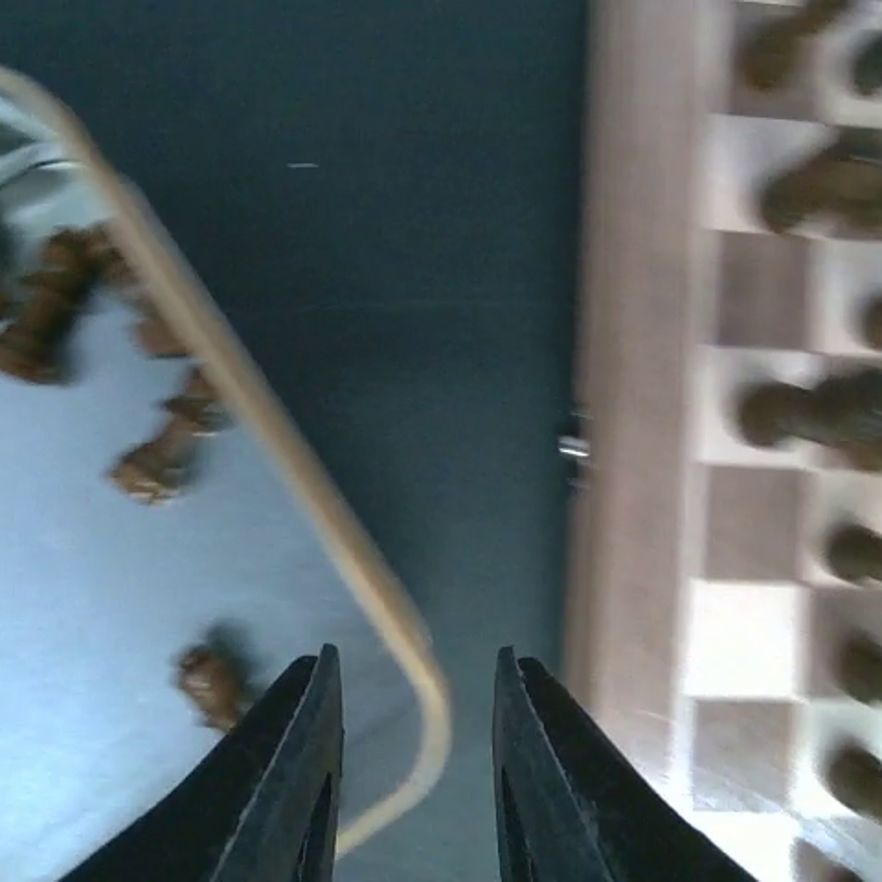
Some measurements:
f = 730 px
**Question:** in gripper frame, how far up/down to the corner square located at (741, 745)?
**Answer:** down 8.1 cm

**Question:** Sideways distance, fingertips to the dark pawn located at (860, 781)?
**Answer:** right 11.1 cm

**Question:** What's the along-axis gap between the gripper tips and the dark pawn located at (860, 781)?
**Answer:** 5.6 cm

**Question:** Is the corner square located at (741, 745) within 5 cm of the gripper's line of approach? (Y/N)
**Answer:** N

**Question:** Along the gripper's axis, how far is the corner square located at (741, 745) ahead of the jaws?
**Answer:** 6.5 cm

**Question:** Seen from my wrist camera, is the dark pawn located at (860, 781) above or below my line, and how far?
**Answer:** down 8.3 cm

